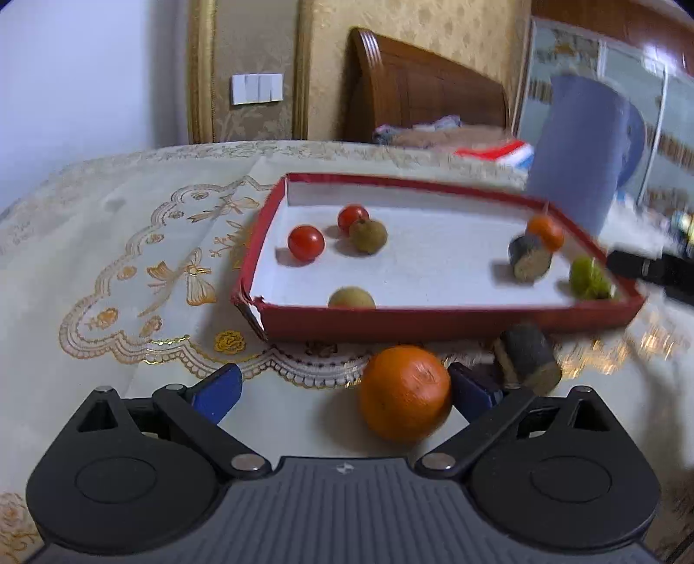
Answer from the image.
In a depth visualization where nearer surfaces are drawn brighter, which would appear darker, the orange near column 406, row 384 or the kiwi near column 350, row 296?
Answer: The kiwi.
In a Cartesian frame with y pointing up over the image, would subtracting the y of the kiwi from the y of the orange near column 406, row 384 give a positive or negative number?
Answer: Negative.
